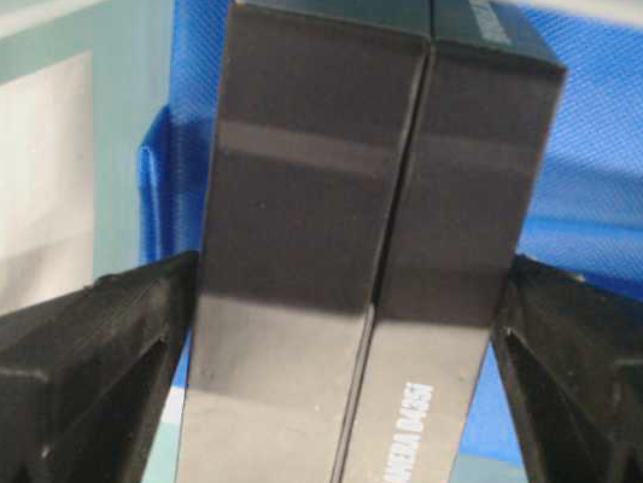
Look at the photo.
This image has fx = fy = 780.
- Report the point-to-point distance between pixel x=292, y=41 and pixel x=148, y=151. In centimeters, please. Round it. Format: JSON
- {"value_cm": 9}
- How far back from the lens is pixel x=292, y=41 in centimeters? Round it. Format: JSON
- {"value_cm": 12}
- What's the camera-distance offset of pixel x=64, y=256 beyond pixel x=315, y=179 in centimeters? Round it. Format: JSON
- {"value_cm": 5}
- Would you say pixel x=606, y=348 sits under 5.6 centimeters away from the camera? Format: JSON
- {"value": false}
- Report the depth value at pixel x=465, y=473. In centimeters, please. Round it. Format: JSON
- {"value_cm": 26}
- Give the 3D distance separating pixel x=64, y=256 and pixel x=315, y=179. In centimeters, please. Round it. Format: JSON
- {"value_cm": 7}
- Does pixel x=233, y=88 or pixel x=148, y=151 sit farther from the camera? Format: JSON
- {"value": "pixel x=148, y=151"}
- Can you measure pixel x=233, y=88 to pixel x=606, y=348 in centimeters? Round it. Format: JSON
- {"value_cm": 7}
